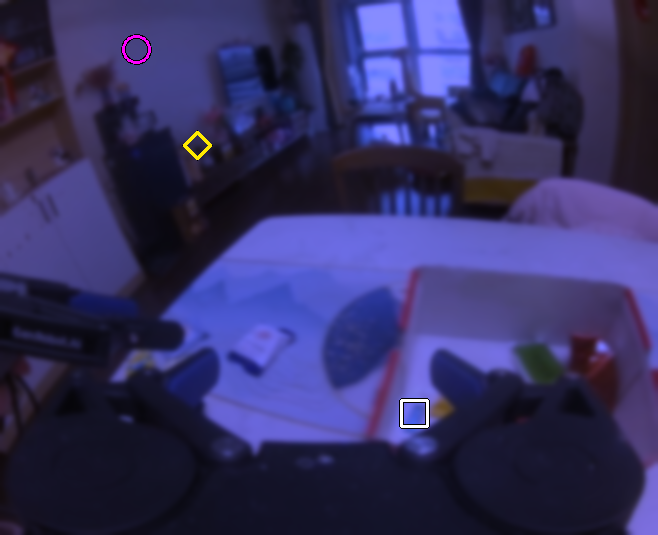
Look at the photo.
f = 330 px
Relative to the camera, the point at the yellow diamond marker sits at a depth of 2.81 meters.
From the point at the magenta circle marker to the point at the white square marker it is 3.06 meters.
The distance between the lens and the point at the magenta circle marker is 1.92 meters.
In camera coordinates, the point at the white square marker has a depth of 0.32 meters.
